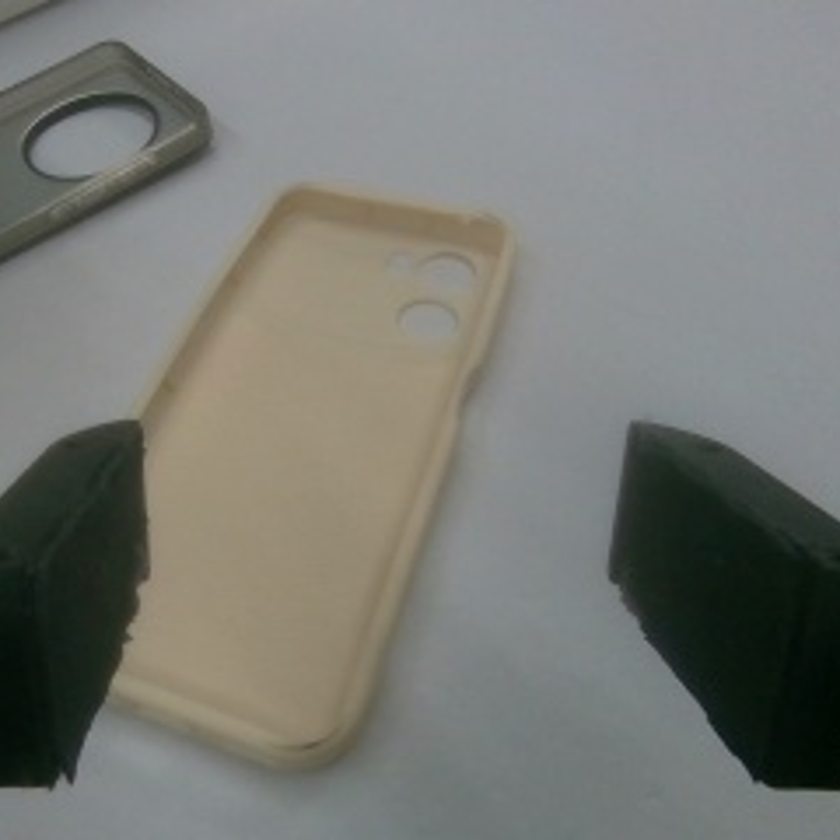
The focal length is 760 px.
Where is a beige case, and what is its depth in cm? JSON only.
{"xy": [302, 407], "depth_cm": 21.0}
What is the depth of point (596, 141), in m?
0.27
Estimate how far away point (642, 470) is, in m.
0.09
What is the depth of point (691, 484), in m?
0.08
